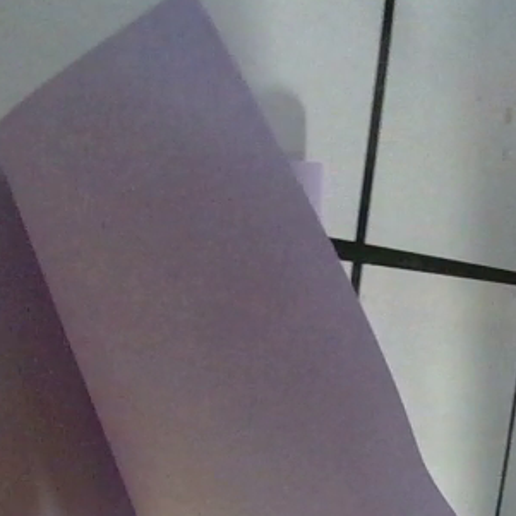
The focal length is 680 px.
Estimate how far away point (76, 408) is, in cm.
9.2
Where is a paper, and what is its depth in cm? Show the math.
Location: (239, 386)
Edge pixels: (118, 460), (370, 332)
Size in the image = √((370 − 118)² + (460 − 332)²) = 283 px
Physical size ≈ 3.6 cm
Depth = focal length × physical size ÷ size in the image = 680 × 3.6 ÷ 283 = 8.7 cm
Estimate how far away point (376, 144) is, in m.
0.13
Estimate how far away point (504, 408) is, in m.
0.21
